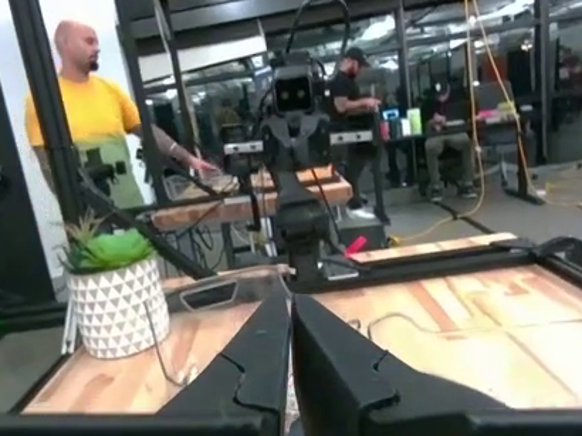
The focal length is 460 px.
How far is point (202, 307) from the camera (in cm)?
77.4
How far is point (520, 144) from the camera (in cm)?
406.3
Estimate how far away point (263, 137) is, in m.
0.53
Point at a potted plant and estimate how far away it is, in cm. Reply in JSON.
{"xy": [118, 304], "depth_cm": 62.6}
